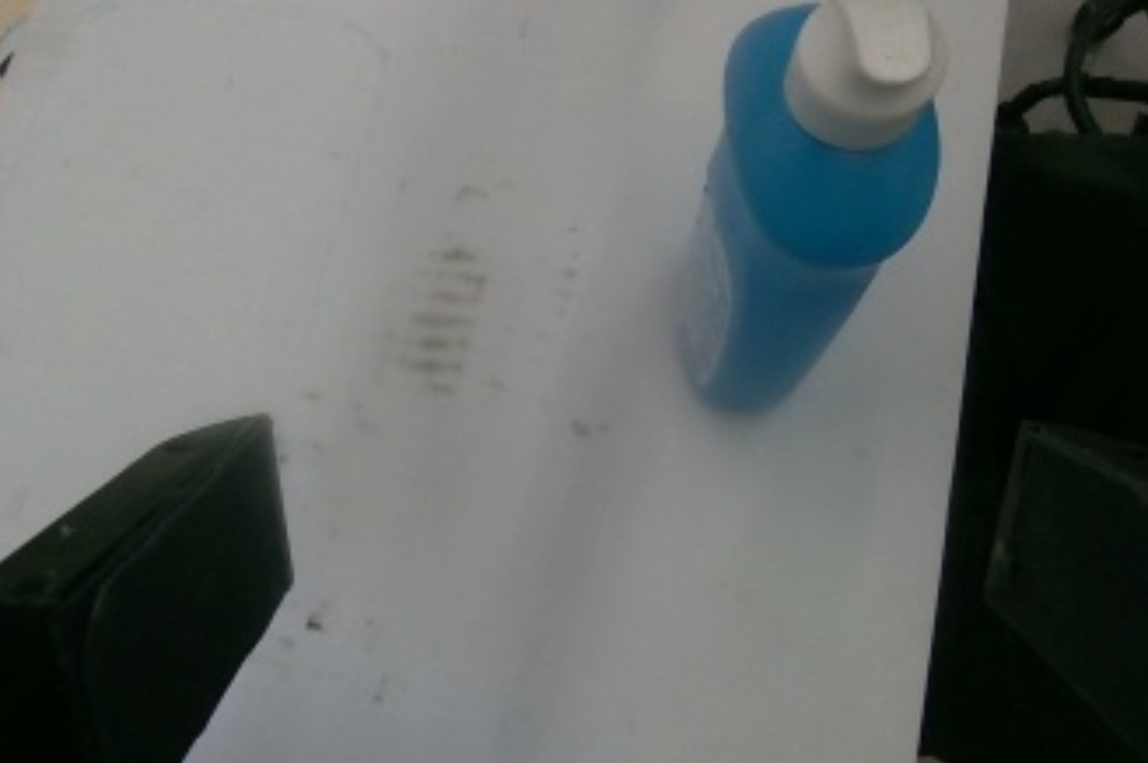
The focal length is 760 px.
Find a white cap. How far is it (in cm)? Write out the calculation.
Pixel: (866, 71)
Opposite edges: (789, 75), (943, 75)
Size in pixels = 943 − 789 = 154 px
True size ≈ 3.2 cm
Depth = focal length × true size ÷ size in pixels = 760 × 3.2 ÷ 154 = 15.8 cm
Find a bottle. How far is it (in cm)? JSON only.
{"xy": [820, 183], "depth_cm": 18.6}
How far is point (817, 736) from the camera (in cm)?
30.6
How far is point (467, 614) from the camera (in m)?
0.324
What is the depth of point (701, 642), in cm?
31.6
